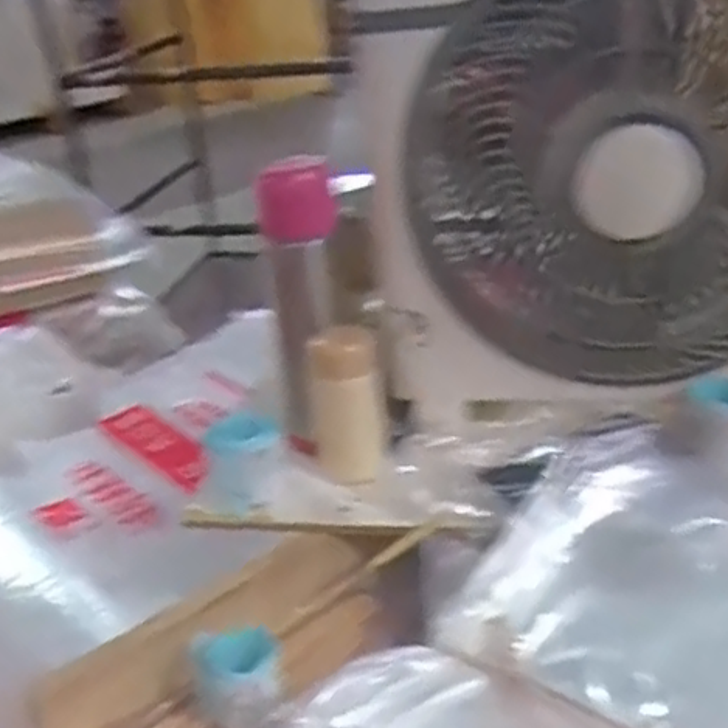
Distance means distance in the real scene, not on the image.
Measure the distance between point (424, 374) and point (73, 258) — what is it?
2.527 feet

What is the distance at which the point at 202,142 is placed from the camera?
2.374m

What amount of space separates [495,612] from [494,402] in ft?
0.831

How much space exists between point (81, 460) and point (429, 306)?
47.7 cm

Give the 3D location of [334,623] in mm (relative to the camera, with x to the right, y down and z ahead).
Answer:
(-22, 196, 681)

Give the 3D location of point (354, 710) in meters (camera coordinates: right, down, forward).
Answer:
(-0.005, 0.193, 0.500)

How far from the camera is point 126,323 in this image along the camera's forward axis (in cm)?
137.6

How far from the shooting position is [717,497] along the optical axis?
1.985 feet

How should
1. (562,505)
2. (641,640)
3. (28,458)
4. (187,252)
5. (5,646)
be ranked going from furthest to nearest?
(187,252) > (28,458) > (5,646) > (562,505) > (641,640)

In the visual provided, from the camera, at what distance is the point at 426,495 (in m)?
0.655

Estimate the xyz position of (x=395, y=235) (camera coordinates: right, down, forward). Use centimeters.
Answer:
(2.5, -10.5, 75.0)

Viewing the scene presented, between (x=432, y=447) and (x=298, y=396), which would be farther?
(x=298, y=396)

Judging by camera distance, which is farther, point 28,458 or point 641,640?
point 28,458

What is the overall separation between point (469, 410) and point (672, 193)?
0.239 metres

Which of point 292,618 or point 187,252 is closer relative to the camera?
point 292,618

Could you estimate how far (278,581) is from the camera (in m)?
0.666

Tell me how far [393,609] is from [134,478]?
16.20 inches

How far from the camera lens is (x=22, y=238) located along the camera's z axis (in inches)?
54.74

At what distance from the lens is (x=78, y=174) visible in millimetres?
2095

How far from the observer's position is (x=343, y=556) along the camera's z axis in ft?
2.277

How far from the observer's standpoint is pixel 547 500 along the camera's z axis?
0.618 metres

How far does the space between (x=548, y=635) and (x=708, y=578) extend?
10.2cm

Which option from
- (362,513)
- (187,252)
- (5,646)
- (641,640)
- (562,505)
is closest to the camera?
(641,640)
